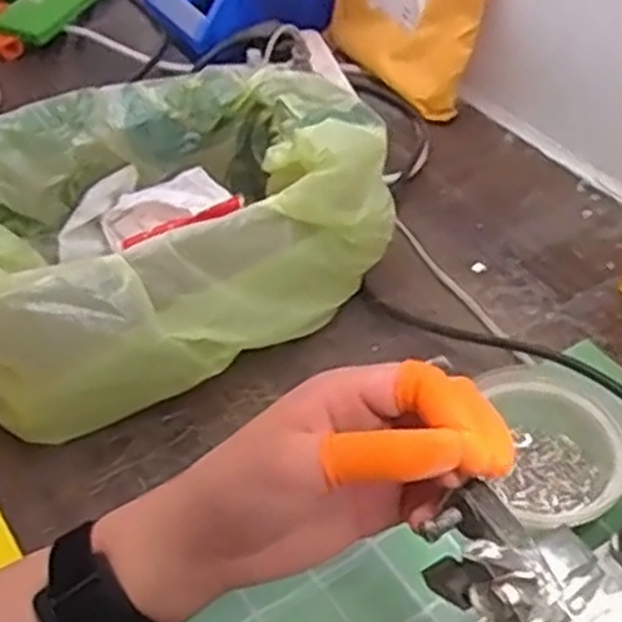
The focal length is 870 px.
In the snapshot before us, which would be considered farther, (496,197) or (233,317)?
(496,197)

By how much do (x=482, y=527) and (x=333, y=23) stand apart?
619 millimetres

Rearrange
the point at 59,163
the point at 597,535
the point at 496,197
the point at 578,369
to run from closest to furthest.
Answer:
1. the point at 597,535
2. the point at 578,369
3. the point at 59,163
4. the point at 496,197

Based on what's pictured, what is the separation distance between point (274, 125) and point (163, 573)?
33.9 cm

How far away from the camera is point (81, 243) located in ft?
1.978

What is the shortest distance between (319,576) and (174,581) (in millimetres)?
124

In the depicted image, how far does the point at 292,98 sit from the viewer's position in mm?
599

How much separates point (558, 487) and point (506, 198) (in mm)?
301

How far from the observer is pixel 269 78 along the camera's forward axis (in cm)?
61.4

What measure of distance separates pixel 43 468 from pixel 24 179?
7.57 inches

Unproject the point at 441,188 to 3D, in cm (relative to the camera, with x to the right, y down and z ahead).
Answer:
(10.6, -10.0, 72.1)

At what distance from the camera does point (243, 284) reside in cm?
55.0

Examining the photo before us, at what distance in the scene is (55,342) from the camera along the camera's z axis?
0.490m

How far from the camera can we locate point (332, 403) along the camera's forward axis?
1.232 feet

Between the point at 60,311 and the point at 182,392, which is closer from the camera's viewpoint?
the point at 60,311

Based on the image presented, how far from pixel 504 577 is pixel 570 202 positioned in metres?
0.446

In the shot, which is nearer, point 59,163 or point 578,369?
point 578,369

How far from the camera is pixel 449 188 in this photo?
722mm

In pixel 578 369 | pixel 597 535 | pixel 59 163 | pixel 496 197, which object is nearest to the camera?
pixel 597 535

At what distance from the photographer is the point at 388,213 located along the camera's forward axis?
0.577 metres

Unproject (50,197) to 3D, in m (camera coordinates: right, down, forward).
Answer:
(-0.178, -0.078, 0.599)

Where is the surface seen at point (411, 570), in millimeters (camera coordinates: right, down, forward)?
(55, 142, 473)

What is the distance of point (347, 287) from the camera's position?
0.584 metres
